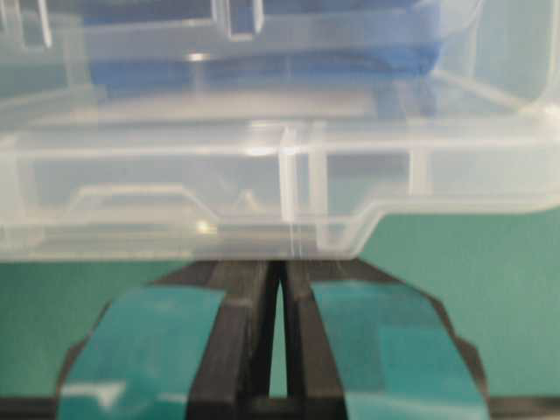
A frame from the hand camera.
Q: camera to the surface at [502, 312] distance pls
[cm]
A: 28.3 cm
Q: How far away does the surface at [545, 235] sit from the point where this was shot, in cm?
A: 27.1 cm
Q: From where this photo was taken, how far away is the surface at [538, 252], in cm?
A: 27.3 cm
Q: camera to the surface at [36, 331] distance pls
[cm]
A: 32.2 cm
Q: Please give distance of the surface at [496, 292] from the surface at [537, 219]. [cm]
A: 4.2 cm
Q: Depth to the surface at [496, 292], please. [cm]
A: 28.1 cm
